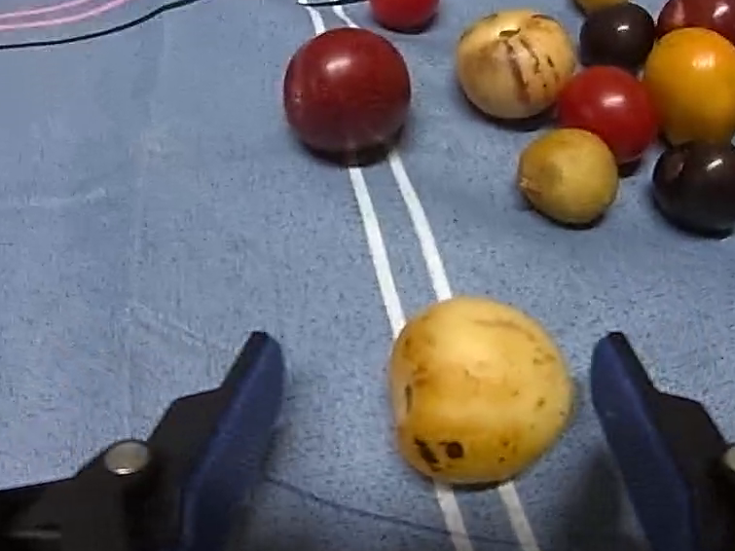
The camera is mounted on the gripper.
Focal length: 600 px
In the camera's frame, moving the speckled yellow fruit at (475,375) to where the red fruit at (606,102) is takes 4.3 cm right, 5.9 cm up and 6.7 cm forward.
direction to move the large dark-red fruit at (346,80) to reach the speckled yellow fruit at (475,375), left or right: right
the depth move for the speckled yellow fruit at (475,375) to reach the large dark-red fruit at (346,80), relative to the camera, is farther
